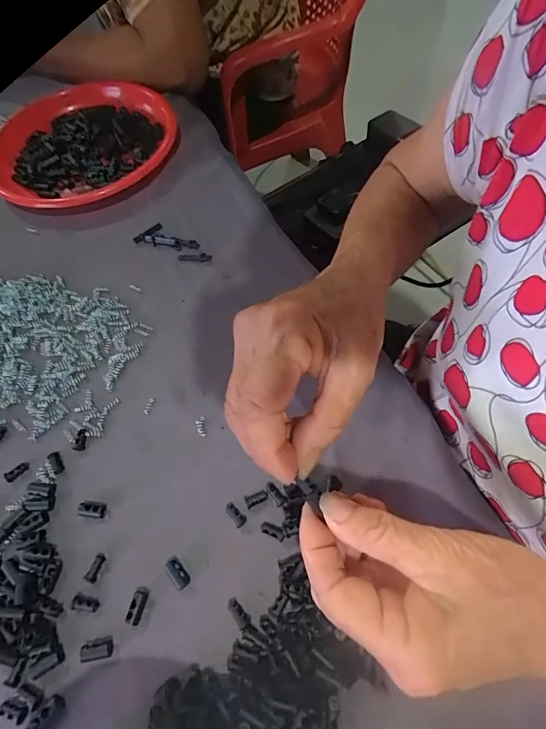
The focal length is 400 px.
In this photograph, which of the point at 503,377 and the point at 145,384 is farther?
the point at 145,384

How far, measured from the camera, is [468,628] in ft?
0.526

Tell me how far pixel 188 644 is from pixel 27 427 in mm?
206

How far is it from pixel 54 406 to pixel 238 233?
237 mm

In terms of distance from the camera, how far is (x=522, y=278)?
0.213m

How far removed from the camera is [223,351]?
353 millimetres

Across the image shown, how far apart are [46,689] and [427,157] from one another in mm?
425

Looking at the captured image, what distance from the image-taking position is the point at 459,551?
0.174m

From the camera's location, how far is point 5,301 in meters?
0.378

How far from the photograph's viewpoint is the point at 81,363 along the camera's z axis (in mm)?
352

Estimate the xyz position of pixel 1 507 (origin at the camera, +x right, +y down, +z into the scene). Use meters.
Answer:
(-0.203, 0.106, 0.300)

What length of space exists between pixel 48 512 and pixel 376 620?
242mm

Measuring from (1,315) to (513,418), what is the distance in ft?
1.387

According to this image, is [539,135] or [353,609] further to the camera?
[539,135]

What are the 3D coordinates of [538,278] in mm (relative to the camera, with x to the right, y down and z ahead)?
(132, -43, 203)

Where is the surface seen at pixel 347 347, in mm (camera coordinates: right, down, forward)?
(35, -8, 191)

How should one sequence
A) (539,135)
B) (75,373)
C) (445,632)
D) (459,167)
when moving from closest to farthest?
(445,632) < (539,135) < (459,167) < (75,373)

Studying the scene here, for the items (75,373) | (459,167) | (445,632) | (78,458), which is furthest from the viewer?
(75,373)

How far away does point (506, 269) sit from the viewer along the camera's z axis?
0.734ft

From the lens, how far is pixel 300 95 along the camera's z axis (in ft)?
2.574

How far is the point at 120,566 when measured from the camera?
28.0cm

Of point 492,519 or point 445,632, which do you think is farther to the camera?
point 492,519

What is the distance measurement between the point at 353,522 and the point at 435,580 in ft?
0.127
